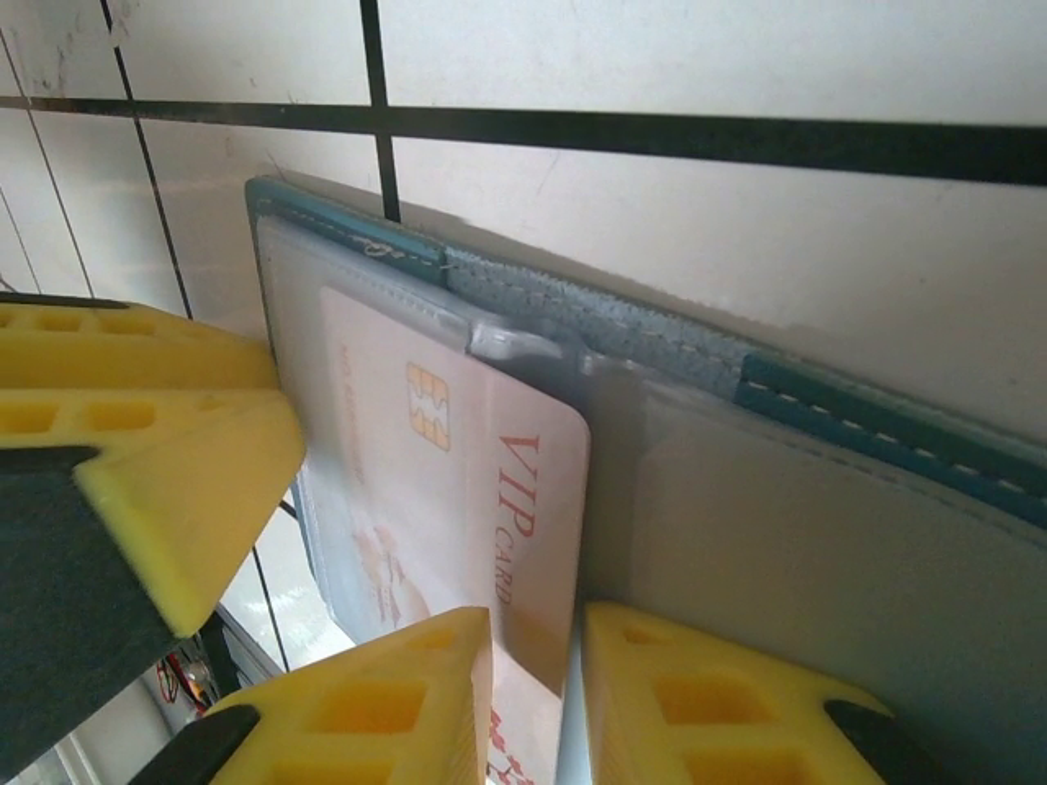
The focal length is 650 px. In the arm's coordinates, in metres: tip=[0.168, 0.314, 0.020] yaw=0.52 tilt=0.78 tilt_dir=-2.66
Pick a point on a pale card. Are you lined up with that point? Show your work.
Pale card: pixel (475, 473)
Going straight down, the gripper lands at: (537, 637)
Error right in the image ≈ -0.013 m
Error up in the image ≈ 0.022 m
Image right, in the arm's axes = (cos(yaw), sin(yaw)) = (cos(0.52), sin(0.52)) = (0.868, 0.497)
Image up, in the arm's axes = (-sin(yaw), cos(yaw)) = (-0.497, 0.868)
Move = error right × image right + error up × image up = -0.013 × (0.868, 0.497) + 0.022 × (-0.497, 0.868) = (-0.022, 0.013) m
Goal = tip + move = (0.168, 0.314) + (-0.022, 0.013) = (0.146, 0.327) m
Distance to move = √((-0.022)² + 0.013²) = 0.026 m
Lined up (within 0.02 m)? 0.026 ≥ 0.02, so no
